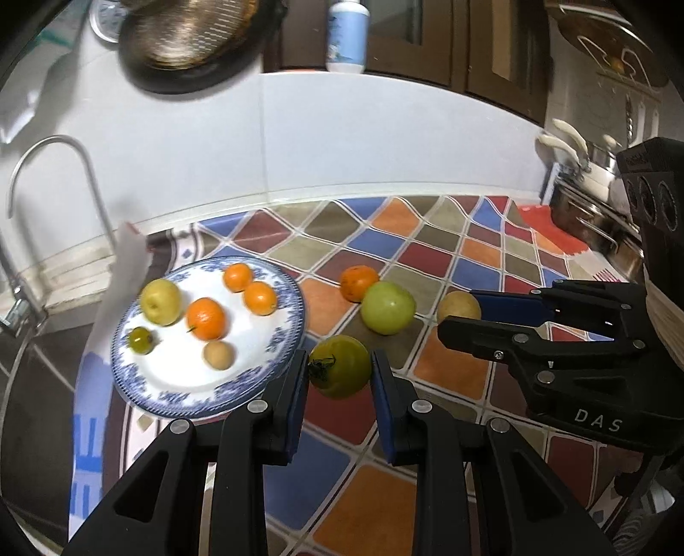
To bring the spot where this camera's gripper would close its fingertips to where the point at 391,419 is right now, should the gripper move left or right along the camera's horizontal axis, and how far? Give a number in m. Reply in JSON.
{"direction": "right", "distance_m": 0.017}

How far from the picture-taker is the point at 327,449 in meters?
0.161

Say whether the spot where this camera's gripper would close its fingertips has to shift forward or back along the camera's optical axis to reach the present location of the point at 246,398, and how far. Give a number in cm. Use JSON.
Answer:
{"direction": "forward", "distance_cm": 4.3}

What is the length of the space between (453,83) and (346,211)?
1.237ft

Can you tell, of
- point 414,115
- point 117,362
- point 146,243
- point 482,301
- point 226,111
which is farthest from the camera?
point 414,115

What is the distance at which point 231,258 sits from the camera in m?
0.318

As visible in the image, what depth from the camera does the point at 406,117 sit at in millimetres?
352

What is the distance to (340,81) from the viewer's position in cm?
29.0

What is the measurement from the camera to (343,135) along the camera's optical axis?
0.349m

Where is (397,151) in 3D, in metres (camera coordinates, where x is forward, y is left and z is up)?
(0.389, -0.098, 0.232)

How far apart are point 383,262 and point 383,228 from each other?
96 mm

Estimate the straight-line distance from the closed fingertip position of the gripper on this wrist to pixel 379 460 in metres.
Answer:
0.092

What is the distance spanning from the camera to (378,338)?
0.790ft

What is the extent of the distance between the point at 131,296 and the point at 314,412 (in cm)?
27.1

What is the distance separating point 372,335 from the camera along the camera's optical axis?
0.245 metres

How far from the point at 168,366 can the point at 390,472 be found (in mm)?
209

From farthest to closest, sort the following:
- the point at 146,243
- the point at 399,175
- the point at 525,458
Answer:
the point at 399,175 → the point at 146,243 → the point at 525,458

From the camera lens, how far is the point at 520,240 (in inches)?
16.48

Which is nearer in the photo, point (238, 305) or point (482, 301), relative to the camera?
point (482, 301)

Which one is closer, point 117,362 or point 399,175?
point 117,362

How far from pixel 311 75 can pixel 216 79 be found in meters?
0.130

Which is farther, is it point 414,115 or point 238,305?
point 414,115

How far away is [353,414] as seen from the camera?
18.3cm

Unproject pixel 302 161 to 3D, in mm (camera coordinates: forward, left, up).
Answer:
(358, 55, 193)

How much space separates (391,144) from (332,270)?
241mm

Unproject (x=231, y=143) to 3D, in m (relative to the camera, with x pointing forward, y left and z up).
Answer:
(0.306, 0.150, 0.205)

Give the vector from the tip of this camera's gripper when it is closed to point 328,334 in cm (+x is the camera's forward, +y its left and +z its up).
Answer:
(11.3, 0.9, -0.7)
